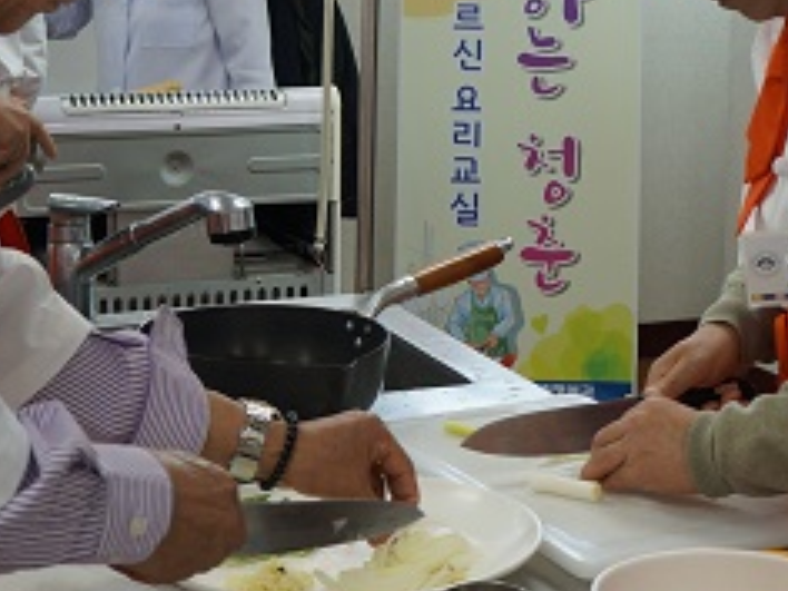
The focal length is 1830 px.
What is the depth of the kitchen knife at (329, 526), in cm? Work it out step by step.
Edge pixels: (244, 517), (421, 517)
Physical size across the line of sight ≈ 15.4 cm
Size in the image = 421 − 244 = 177 px
Distance = focal length × physical size ÷ size in the image = 1830 × 15.4 ÷ 177 = 159.2 cm
